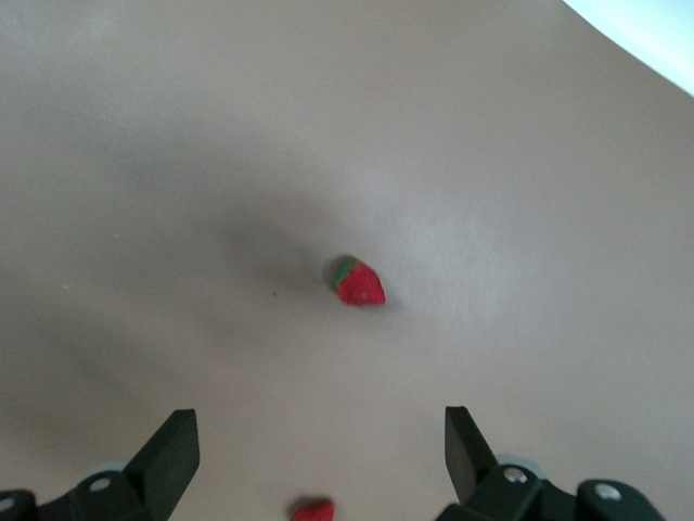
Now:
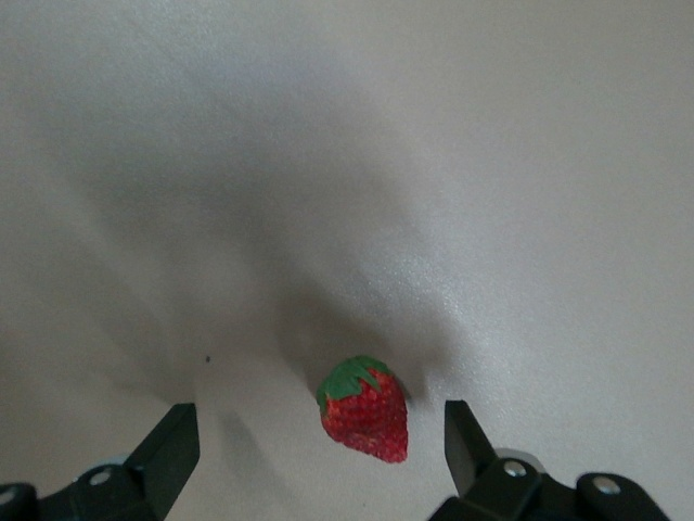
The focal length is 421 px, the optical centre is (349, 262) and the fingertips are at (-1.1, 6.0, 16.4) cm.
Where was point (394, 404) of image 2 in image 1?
[370, 275]
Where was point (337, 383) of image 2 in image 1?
[339, 275]
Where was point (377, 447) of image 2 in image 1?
[367, 299]
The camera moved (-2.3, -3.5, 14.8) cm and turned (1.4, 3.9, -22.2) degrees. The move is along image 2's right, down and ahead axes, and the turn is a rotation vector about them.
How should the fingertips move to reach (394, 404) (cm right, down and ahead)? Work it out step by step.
Same point in image 1: (370, 275)
Lens distortion: small
Without the rotation = (370, 275) rotated by (-1.4, -3.9, 22.2) degrees = (334, 287)
Disparity in y = 287 - 404 = -117 px
Pixels from centre = 287 - 262 = 25 px
Depth = (focal length * move down - pixels from centre * move ahead) / disparity = (421 * (-3.5) - 25 * 14.8) / (-117) = (-1473.5 - 370) / (-117) = -1843.5 / (-117) = 15.8 cm
Right of the camera = (x - centre x) * depth / focal length = (394 - 349) * 15.8 / 421 = 1.7 cm
Down from the camera = (y - centre y) * depth / focal length = (404 - 262) * 15.8 / 421 = 5.3 cm
From the fingertips = (right, down, depth) - fingertips = (1.7, 5.3, 15.8) - (-1.1, 6.0, 16.4) = (2.8, -0.7, -0.6) cm
Would closing now pinch that exact spot? maybe
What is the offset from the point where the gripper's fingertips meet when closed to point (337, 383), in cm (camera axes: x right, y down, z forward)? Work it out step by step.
Same point in image 1: (339, 275)
Lens distortion: small
Without the rotation = (339, 275) rotated by (-1.4, -3.9, 22.2) degrees = (305, 275)
Disparity in y = 275 - 383 = -108 px
Pixels from centre = 275 - 262 = 13 px
Depth = (focal length * move down - pixels from centre * move ahead) / disparity = (421 * (-3.5) - 13 * 14.8) / (-108) = (-1473.5 - 192.4) / (-108) = -1665.9 / (-108) = 15.4 cm
Right of the camera = (x - centre x) * depth / focal length = (337 - 349) * 15.4 / 421 = -0.4 cm
Down from the camera = (y - centre y) * depth / focal length = (383 - 262) * 15.4 / 421 = 4.4 cm
From the fingertips = (right, down, depth) - fingertips = (-0.4, 4.4, 15.4) - (-1.1, 6.0, 16.4) = (0.7, -1.6, -1.0) cm
Would closing now pinch that exact spot? maybe
